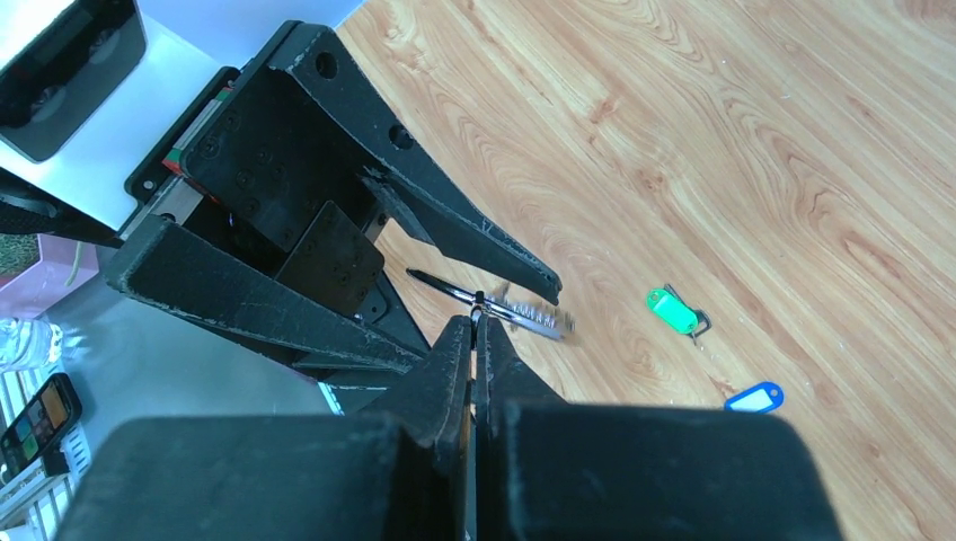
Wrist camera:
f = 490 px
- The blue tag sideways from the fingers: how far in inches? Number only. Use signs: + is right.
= +9.7
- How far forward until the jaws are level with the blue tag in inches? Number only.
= 3.6
